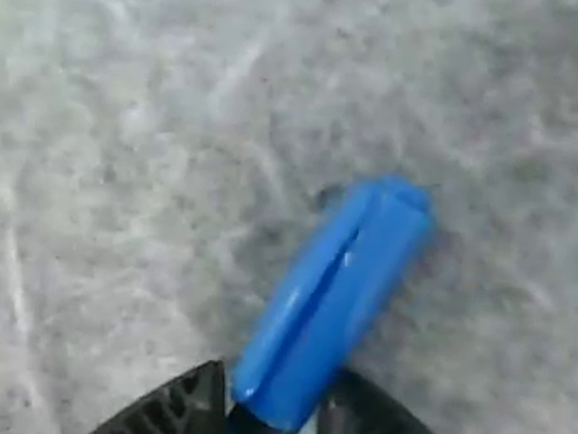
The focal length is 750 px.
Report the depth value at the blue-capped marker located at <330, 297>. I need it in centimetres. 11.4 centimetres
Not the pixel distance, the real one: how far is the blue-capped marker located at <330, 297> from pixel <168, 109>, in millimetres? 38 millimetres
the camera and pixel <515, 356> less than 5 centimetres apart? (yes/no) No
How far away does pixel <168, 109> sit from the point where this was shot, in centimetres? 11.8 centimetres
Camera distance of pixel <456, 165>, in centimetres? 11.2 centimetres
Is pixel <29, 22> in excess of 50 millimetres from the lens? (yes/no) Yes
